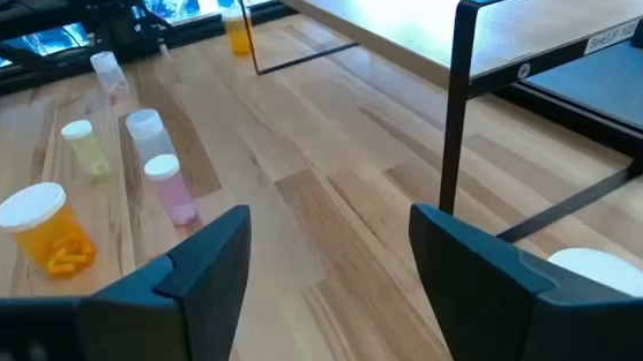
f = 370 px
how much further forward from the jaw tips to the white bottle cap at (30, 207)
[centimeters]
13.9
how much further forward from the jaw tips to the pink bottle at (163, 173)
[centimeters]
16.9
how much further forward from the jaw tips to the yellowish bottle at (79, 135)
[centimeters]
24.9
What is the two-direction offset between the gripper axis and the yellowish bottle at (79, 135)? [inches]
8.9 to the left; 2.0 down
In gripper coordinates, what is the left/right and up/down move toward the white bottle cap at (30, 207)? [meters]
0.204 to the left; 0.071 down
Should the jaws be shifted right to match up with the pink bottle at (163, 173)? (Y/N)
N
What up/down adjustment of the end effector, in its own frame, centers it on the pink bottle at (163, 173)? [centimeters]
5.8 down
